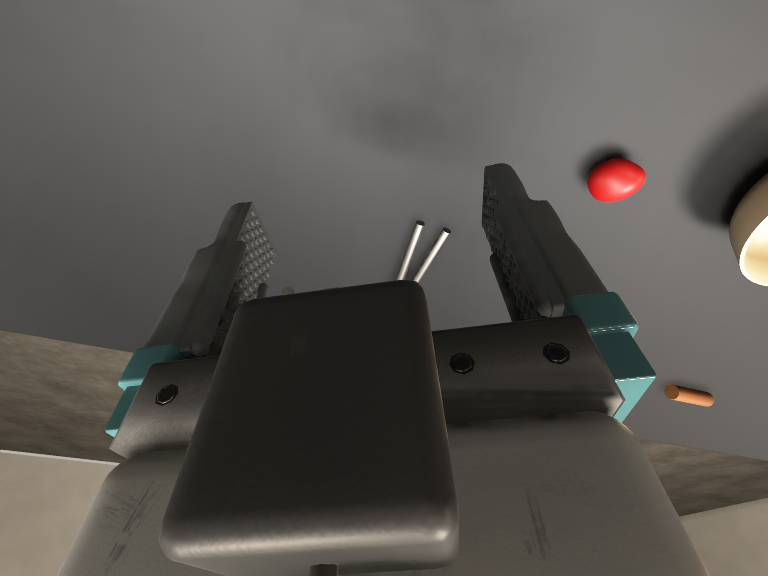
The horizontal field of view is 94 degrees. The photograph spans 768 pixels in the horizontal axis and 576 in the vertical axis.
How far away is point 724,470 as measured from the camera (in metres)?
3.302

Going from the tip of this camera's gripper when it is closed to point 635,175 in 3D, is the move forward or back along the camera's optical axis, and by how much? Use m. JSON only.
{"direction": "forward", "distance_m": 0.085}

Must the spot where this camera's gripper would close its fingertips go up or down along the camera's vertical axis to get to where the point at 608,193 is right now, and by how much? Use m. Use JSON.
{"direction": "up", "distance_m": 0.033}

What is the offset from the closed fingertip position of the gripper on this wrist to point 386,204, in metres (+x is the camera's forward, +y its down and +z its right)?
(0.135, -0.035, 0.008)

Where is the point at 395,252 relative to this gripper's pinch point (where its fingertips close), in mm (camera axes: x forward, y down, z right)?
(172, 0, 16)

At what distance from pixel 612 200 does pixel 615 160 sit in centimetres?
2.7

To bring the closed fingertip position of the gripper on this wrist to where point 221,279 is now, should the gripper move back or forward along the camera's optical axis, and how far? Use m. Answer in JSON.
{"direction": "back", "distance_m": 0.039}

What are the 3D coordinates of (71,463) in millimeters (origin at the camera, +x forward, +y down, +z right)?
(3663, 1800, -3206)

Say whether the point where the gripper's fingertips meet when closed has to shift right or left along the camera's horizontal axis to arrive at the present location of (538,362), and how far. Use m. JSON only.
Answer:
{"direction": "right", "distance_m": 0.035}

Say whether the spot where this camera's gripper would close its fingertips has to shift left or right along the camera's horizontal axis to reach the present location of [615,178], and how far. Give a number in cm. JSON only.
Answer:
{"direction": "right", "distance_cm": 16.3}

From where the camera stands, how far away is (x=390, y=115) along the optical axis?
9.37 inches

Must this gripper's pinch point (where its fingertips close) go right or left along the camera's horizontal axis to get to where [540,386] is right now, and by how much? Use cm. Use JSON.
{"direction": "right", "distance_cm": 3.3}

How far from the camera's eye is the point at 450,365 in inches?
2.73

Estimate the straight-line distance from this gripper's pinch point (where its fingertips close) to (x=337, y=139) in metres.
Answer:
0.123

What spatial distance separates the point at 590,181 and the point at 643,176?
31 millimetres

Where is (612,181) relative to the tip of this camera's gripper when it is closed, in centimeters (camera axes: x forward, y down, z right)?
(9.0, -4.0, 16.2)

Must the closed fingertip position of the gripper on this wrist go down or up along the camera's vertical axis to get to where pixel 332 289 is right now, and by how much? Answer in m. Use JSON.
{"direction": "down", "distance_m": 0.033}

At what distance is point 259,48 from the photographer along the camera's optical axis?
21.2cm

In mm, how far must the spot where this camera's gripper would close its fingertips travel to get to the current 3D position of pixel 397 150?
121

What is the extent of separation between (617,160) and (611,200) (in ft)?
0.089
